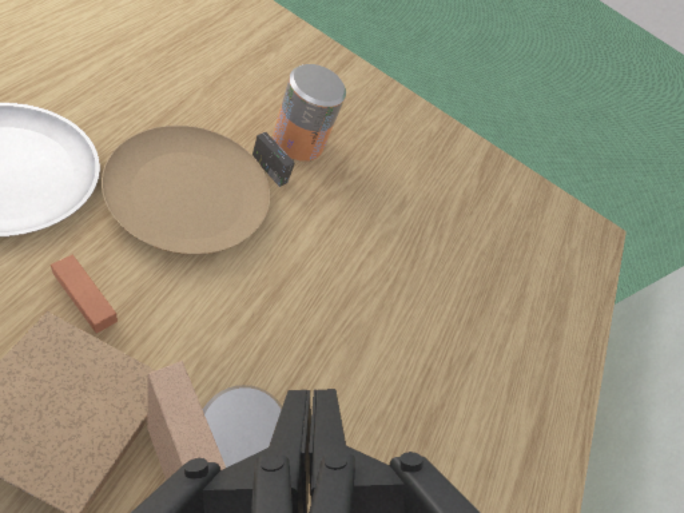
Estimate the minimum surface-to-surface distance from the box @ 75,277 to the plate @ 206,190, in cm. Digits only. 5.6
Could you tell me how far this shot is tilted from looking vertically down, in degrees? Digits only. 37
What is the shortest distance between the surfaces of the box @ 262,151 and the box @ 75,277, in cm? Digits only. 25.7
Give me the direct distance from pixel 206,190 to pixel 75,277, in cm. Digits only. 18.6
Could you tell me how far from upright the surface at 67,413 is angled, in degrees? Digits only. 90
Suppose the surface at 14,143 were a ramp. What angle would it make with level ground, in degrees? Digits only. 0
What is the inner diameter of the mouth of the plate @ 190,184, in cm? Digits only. 18.7
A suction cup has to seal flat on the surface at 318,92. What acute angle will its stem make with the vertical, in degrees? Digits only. 1
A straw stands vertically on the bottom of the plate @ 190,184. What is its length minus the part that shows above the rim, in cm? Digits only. 1.7
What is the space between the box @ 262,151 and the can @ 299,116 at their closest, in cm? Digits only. 2.3
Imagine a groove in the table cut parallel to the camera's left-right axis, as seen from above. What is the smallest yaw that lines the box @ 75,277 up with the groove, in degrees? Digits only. 47
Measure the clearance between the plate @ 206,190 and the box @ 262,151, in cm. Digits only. 1.2
